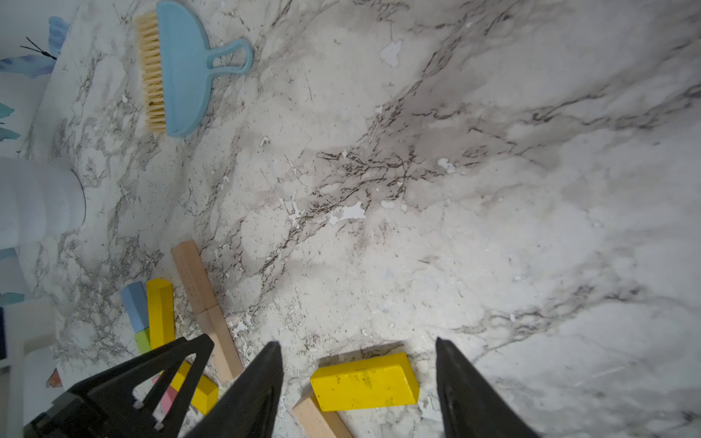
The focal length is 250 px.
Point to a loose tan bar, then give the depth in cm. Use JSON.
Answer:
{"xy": [318, 417], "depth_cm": 21.9}

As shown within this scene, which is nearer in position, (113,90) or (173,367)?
(173,367)

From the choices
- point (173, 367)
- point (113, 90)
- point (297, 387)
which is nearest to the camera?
point (173, 367)

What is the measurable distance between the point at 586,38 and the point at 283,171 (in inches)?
8.19

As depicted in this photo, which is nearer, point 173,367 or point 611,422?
point 611,422

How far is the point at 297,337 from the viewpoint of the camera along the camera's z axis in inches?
9.29

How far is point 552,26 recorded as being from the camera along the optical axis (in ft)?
0.430

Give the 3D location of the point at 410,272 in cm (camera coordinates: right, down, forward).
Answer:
(4.3, 3.8, 18.1)

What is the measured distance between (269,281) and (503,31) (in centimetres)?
25.1

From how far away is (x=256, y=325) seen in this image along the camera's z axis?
0.258m

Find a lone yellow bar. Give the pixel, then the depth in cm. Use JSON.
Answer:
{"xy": [364, 380], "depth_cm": 19.3}

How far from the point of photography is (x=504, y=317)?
15.9cm

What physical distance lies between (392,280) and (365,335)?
53 millimetres

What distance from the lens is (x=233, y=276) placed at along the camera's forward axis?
263 millimetres

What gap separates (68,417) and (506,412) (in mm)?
229

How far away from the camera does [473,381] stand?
0.075 meters

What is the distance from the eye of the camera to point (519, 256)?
15.1 cm

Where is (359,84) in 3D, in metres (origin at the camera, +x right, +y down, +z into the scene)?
(0.005, -0.091, 0.179)

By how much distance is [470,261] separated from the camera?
0.535ft
